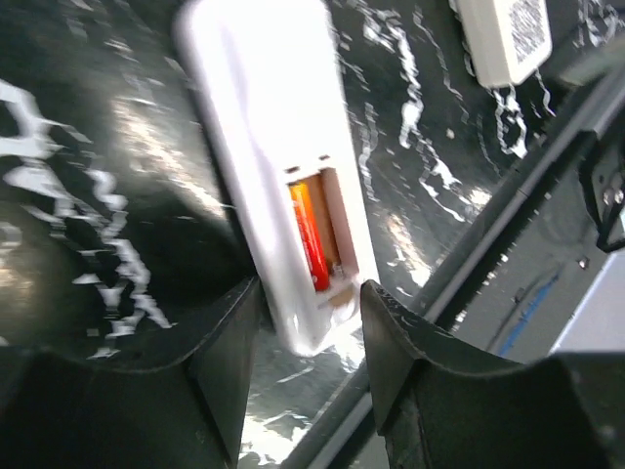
State the distance between the gripper fingertips and the orange-red battery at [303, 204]. (Unit: millimetres)
Answer:
roughly 34 millimetres
What about the QR label, within 330 millimetres of the jaw tips?
Answer:
yes
